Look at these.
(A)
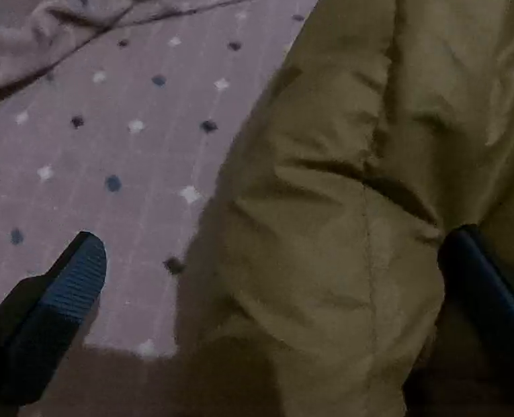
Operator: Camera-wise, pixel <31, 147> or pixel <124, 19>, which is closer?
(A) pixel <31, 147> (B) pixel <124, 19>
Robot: A
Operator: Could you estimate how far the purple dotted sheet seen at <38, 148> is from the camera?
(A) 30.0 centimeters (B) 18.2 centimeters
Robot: B
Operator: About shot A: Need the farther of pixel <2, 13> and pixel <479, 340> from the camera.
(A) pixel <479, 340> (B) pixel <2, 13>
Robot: B
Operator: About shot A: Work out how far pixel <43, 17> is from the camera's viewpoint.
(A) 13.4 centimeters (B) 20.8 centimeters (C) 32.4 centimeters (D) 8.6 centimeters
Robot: B
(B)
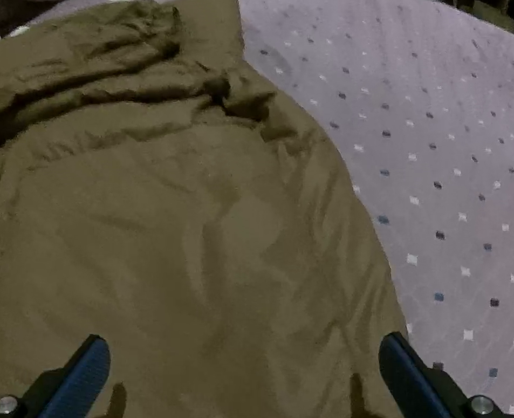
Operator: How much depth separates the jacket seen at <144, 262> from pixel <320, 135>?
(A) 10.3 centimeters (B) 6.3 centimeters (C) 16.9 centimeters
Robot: B
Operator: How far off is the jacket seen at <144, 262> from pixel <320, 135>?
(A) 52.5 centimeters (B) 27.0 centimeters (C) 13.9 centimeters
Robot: C
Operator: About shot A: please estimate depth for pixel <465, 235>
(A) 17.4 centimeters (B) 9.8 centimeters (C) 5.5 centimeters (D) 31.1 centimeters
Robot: B
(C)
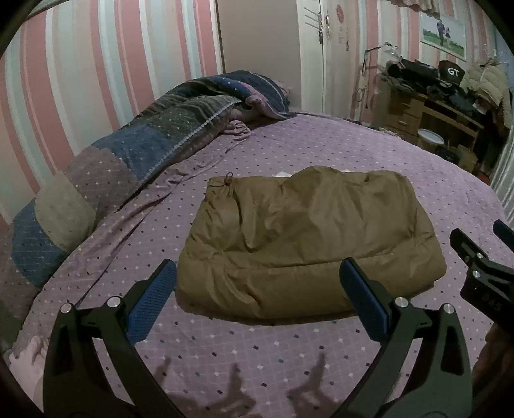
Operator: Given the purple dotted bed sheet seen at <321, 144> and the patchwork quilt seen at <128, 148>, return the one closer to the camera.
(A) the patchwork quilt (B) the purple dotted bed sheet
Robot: A
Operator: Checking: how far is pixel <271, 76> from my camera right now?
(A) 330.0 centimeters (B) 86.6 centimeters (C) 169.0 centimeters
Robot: B
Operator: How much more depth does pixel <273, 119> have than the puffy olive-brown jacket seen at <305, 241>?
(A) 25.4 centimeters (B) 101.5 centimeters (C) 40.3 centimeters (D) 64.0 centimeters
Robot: D
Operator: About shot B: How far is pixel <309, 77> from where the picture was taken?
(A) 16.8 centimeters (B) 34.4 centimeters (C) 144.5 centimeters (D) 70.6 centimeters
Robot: B
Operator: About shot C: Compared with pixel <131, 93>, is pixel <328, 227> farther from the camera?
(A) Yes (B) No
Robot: B
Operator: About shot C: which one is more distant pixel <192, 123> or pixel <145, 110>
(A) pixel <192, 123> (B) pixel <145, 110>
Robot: B
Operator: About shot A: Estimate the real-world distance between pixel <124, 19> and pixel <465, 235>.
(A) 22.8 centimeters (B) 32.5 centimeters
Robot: A
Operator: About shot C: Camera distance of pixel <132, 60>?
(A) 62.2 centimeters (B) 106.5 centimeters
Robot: A
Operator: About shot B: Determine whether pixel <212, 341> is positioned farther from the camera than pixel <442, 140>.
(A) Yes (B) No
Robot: B
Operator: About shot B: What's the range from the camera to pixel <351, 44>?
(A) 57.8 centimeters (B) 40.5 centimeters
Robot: B
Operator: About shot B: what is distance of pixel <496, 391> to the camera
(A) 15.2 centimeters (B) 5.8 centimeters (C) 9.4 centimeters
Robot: A
